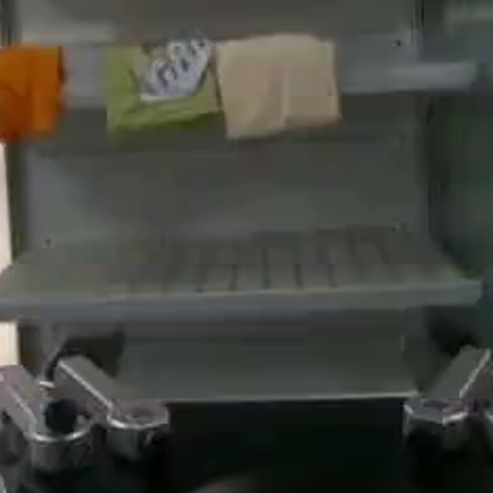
Width across the fabric at column 275, row 68, please. Give it in millimeters. -> 183 mm
How far from the camera would you say the fabric at column 275, row 68 is, in millimeters? -> 1127 mm
